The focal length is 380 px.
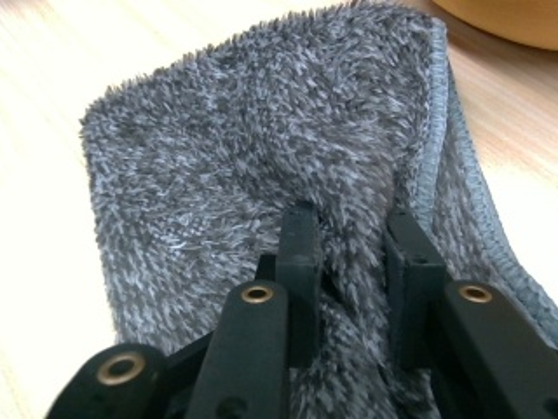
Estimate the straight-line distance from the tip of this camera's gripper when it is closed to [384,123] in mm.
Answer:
35

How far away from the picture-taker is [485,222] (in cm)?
9.1

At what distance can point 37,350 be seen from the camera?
0.388 feet

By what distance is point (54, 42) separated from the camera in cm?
18.3

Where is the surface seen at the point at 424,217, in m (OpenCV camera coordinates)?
(0.036, 0.002, 0.092)

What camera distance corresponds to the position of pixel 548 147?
0.123m

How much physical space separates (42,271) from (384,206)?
0.112 metres

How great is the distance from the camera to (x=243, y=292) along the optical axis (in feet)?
0.232

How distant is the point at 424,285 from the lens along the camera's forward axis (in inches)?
2.82

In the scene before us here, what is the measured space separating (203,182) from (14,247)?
0.069 metres

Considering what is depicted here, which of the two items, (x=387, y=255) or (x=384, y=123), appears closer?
(x=387, y=255)

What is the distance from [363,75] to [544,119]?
0.068 m

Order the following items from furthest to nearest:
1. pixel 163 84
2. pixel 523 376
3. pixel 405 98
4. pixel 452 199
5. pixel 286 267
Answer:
pixel 163 84 → pixel 405 98 → pixel 452 199 → pixel 286 267 → pixel 523 376

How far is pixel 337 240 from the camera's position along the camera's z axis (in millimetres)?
89

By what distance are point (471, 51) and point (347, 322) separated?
0.419 feet

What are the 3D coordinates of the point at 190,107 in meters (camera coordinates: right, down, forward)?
(-0.033, -0.039, 0.148)

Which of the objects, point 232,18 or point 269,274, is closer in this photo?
point 269,274

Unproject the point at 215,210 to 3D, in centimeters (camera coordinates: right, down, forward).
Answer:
(-1.9, 0.0, 11.5)

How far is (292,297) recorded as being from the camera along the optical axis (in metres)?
0.075

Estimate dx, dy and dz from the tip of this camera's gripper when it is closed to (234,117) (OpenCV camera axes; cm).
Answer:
(-3.4, -3.9, 2.3)

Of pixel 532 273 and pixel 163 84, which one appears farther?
pixel 163 84

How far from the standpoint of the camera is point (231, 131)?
0.435 ft

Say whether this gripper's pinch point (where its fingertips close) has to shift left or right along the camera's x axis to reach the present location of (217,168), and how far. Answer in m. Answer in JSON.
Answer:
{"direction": "left", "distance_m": 0.039}

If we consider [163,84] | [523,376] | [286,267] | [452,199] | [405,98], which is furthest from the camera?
[163,84]

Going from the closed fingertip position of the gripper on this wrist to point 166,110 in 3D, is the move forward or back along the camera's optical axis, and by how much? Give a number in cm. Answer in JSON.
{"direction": "forward", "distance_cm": 3.8}

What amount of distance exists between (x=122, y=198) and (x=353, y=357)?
81 millimetres

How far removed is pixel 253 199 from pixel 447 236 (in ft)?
0.184
